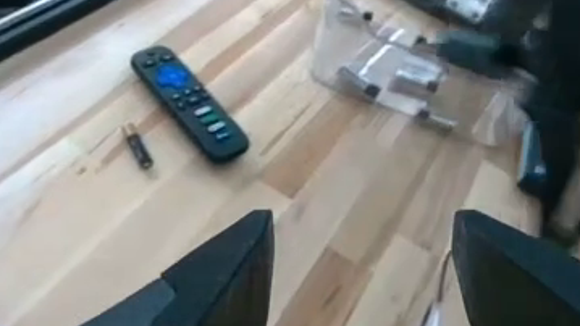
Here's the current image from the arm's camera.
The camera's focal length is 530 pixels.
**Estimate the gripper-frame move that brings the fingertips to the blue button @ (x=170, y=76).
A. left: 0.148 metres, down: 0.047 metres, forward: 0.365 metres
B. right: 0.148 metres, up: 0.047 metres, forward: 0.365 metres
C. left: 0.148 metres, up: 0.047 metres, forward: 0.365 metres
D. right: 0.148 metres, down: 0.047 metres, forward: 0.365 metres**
A.

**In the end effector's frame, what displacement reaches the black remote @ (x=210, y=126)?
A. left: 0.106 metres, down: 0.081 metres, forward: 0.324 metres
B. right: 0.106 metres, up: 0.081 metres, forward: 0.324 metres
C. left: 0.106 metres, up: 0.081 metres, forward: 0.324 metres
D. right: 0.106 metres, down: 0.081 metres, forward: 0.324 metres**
A.

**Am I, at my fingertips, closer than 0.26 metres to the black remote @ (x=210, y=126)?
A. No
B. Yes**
A.

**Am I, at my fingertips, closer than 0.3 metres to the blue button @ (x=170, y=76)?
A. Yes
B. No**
B.

